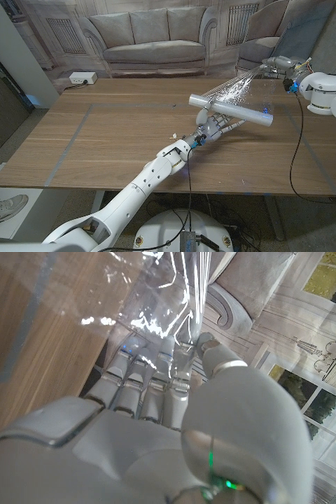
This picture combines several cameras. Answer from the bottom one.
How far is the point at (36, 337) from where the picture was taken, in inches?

~13.0 in.

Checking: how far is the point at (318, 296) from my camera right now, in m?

~0.425 m.

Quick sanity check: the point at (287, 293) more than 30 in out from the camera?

No.

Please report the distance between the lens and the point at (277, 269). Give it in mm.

~461 mm.

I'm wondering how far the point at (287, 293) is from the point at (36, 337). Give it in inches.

~25.5 in.

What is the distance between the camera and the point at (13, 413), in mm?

~373 mm.

